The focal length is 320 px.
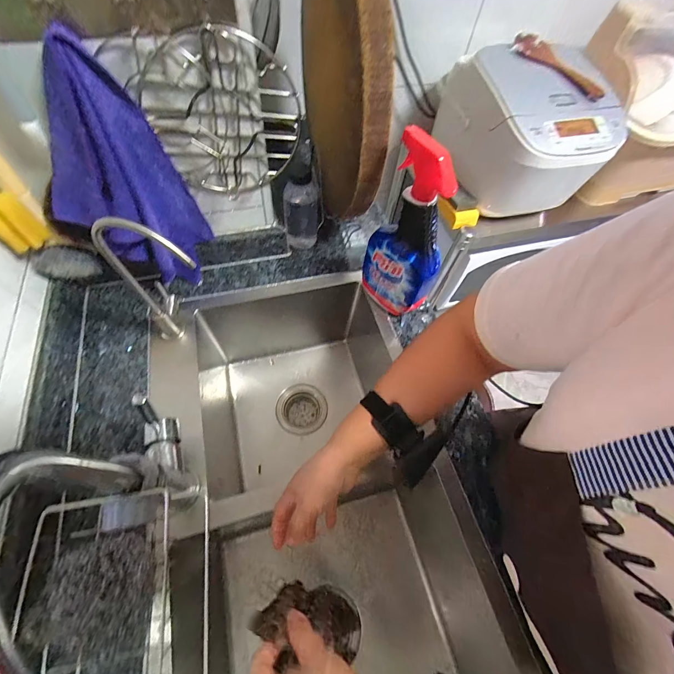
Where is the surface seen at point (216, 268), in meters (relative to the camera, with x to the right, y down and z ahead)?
(-0.233, -0.132, 0.612)

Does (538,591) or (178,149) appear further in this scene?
(178,149)

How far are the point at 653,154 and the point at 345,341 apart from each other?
785 millimetres

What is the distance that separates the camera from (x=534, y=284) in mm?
271

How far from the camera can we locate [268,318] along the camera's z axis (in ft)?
2.63

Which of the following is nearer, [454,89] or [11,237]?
[11,237]

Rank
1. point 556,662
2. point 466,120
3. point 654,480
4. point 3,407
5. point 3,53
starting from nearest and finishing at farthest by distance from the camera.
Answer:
point 654,480 → point 556,662 → point 3,53 → point 3,407 → point 466,120

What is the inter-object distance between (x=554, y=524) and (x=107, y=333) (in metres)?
0.67

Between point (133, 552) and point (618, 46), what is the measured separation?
114.3 centimetres

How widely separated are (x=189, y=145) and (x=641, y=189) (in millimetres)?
1023

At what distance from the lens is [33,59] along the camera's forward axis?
323 mm

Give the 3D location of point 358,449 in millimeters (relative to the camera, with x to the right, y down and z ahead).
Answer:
(23, 122, 351)

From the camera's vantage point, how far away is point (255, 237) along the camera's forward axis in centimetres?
59.2

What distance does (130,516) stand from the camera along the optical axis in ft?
0.92

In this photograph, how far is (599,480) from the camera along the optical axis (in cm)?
19.2

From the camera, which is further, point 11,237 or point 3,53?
point 11,237

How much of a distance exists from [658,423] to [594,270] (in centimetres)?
9.9

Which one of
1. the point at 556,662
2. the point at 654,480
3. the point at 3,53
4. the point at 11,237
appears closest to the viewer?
the point at 654,480

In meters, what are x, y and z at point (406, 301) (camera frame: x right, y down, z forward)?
(0.118, -0.060, 0.547)

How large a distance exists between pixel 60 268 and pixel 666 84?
1.19 meters

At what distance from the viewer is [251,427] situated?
2.273 ft

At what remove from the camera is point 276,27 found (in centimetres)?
57.5

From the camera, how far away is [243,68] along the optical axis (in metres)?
0.38
